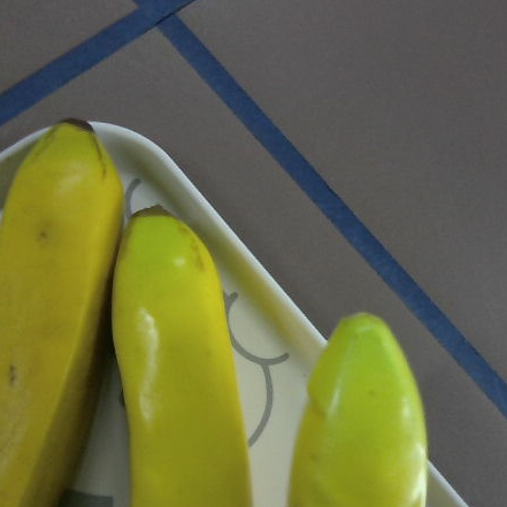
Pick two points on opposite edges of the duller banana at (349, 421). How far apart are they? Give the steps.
True size ≈ 2.9 cm
Opposite edges: (301, 421), (423, 421)
Apparent size = 423 - 301 = 122 px
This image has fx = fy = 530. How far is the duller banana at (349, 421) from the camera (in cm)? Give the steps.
Distance from the camera = focal length × true size / apparent size = 530 × 2.9 / 122 = 12.6 cm
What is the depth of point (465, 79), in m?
0.241
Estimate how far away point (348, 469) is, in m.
0.122
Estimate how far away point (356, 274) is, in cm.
21.0
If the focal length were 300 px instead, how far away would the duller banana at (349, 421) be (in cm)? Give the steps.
Distance from the camera = focal length × true size / apparent size = 300 × 2.9 / 122 = 7.1 cm
